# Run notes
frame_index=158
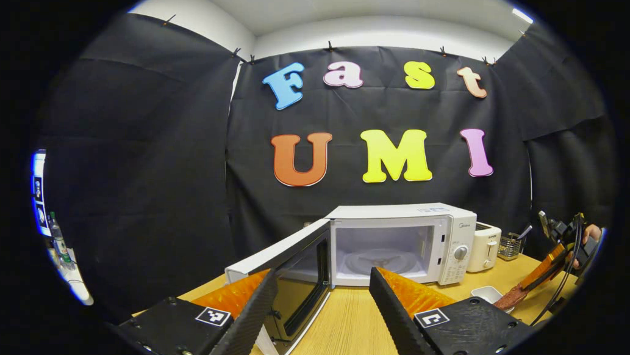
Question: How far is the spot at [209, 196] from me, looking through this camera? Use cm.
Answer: 82.6

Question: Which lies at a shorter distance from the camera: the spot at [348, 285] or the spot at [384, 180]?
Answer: spot at [348, 285]

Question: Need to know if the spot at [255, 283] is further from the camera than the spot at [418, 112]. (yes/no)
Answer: no

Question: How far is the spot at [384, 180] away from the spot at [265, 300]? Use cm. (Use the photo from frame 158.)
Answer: 84.2

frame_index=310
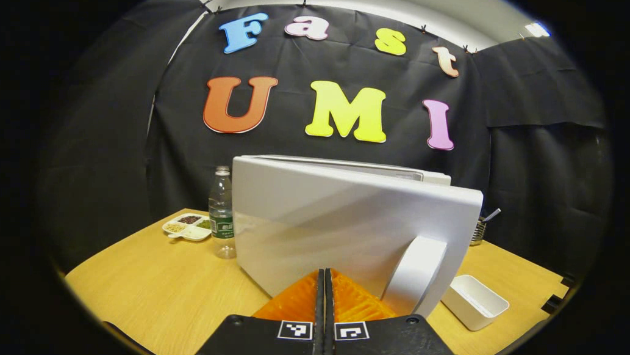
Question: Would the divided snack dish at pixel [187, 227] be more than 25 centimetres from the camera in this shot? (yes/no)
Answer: yes

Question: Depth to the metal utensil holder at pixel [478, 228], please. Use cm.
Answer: 42.8

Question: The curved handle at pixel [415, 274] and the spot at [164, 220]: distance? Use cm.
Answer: 64.1

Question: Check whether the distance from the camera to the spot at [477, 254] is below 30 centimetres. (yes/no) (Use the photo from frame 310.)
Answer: no

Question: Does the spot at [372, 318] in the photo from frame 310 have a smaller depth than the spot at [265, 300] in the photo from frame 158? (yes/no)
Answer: yes

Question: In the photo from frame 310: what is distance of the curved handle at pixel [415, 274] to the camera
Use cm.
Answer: 9.1

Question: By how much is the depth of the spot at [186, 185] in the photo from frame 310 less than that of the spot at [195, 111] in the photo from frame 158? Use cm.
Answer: 11.1

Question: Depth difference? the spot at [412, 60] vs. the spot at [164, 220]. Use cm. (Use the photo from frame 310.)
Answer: 31.9

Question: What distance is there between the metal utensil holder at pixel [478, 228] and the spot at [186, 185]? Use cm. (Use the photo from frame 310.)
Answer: 107.3

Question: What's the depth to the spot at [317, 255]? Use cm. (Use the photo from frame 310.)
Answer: 17.0

